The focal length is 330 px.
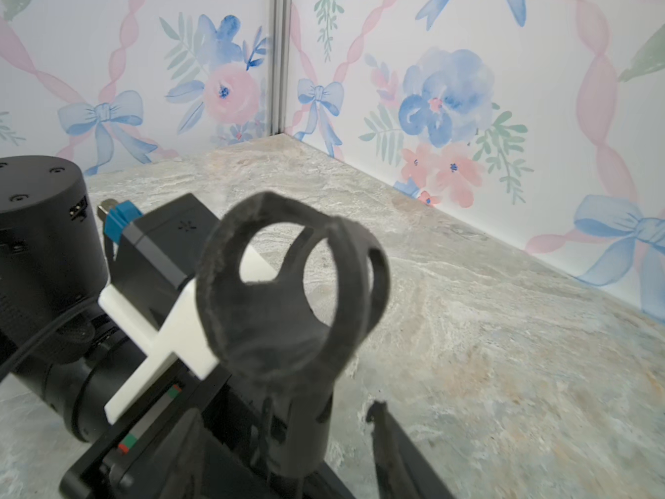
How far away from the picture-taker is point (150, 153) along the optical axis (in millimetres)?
633

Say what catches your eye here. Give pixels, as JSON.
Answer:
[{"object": "C-shaped clip", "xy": [290, 280]}]

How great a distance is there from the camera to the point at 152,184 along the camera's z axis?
512mm

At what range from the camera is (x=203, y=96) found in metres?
0.66

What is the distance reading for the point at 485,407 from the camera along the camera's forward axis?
31.0 centimetres

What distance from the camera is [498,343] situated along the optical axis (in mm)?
370

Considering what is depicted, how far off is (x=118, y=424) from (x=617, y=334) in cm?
48.8

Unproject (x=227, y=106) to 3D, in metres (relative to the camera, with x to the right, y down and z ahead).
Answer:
(-0.241, -0.302, 0.715)

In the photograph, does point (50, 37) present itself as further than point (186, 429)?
Yes

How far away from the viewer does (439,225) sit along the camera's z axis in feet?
1.77

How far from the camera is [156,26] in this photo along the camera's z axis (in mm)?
541

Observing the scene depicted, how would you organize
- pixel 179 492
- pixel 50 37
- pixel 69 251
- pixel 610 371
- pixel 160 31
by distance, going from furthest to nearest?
1. pixel 160 31
2. pixel 50 37
3. pixel 610 371
4. pixel 69 251
5. pixel 179 492

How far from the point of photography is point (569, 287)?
18.29 inches

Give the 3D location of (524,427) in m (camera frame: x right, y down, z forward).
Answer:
(0.157, 0.137, 0.303)

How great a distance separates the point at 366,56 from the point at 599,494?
2.023 feet

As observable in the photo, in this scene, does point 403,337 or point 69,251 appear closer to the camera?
point 69,251

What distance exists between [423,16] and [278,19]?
32.9 cm

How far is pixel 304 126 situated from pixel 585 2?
1.673 ft
